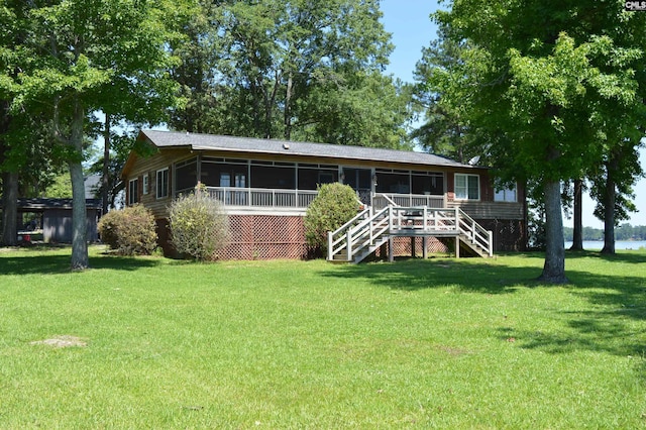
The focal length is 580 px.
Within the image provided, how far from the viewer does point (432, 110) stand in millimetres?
50188

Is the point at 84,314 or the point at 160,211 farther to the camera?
the point at 160,211

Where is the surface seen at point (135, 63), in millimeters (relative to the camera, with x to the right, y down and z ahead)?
(-5923, -4806, 18203)

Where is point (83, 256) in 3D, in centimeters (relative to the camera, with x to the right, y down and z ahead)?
(-766, 134, 1838)

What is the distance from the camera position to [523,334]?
771 cm

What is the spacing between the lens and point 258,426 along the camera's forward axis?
436 cm

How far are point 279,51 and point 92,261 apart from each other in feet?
79.2

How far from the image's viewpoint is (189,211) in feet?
66.8

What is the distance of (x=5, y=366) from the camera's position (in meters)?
5.98

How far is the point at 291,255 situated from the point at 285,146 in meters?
5.20

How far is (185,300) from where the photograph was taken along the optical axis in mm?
11133

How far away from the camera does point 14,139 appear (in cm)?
1850

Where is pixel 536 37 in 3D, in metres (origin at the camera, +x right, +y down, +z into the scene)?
(5.18, -4.30, 13.97)

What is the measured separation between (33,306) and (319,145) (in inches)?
774

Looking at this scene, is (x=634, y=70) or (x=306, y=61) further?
(x=306, y=61)

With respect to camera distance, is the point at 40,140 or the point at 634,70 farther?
the point at 40,140

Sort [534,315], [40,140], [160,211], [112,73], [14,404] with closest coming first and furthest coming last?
[14,404], [534,315], [112,73], [160,211], [40,140]

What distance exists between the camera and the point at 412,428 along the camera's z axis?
14.1 feet

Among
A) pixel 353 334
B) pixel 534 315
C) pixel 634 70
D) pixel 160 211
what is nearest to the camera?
pixel 353 334

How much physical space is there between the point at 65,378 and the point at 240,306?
15.7 feet

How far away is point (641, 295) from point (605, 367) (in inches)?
276

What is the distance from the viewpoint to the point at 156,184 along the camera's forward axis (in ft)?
90.9

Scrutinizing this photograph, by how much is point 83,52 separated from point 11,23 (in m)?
2.29
